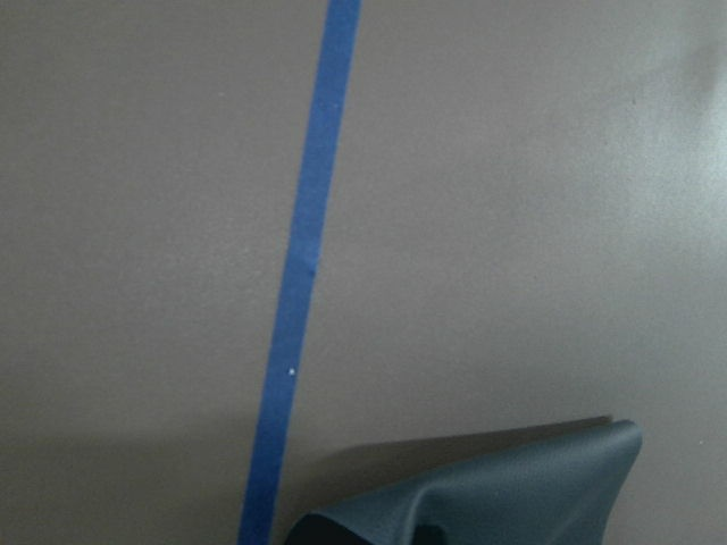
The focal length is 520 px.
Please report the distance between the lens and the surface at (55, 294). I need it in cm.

The depth is 13.3 centimetres.

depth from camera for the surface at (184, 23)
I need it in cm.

Maybe 14.3 centimetres.

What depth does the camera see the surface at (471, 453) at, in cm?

21.5 centimetres from the camera.

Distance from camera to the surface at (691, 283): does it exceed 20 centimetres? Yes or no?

yes

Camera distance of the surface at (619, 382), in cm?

I'd say 26.7 centimetres.

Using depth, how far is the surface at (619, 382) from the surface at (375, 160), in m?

0.182 metres or so.

